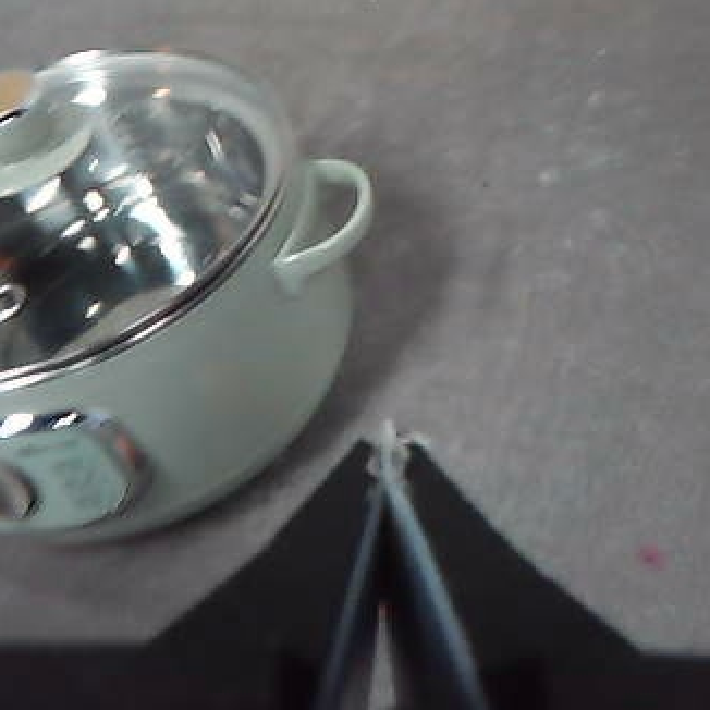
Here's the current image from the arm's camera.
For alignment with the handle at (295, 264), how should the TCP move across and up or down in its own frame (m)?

Shift 0.043 meters to the left and 0.079 meters down.

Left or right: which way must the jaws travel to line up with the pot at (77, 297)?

Looks like left.

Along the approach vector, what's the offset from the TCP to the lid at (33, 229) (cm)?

37.2 centimeters or so.

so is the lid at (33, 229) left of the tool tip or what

yes

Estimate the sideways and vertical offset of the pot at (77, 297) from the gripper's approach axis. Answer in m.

In the gripper frame, pointing the fingers straight at the pot at (77, 297) calls for a shift of 0.176 meters to the left and 0.138 meters down.

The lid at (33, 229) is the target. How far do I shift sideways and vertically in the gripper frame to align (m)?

In the tool frame, pointing the fingers straight at the lid at (33, 229) calls for a shift of 0.188 meters to the left and 0.093 meters down.

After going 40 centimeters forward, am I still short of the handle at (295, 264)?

no

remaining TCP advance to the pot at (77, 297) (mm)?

Something like 387 millimeters.

